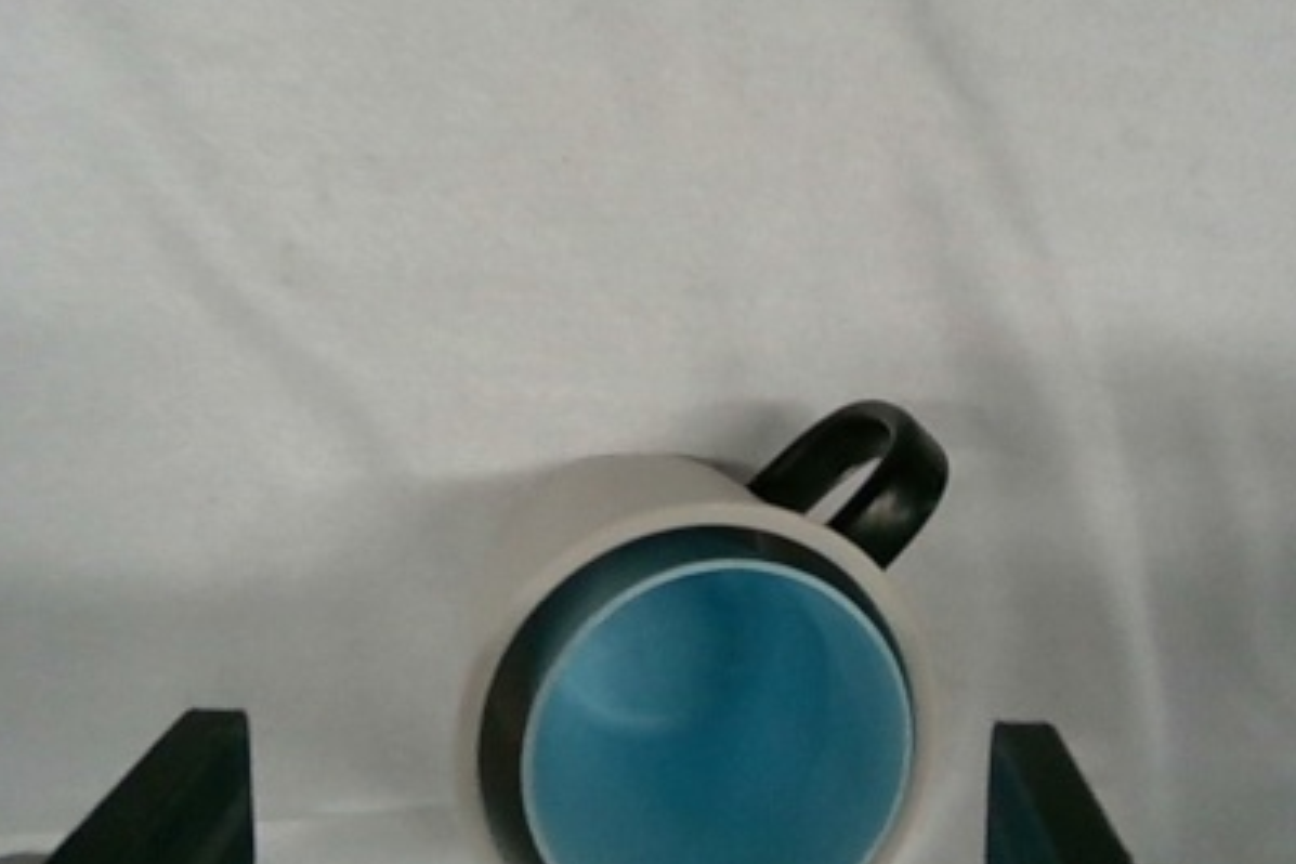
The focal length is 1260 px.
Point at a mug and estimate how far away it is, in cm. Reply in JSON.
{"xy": [696, 709], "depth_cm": 29.1}
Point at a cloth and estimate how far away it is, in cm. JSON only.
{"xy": [336, 21], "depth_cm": 28.6}
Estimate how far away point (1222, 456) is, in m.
0.336
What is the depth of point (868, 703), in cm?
24.8
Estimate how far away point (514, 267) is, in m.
0.297
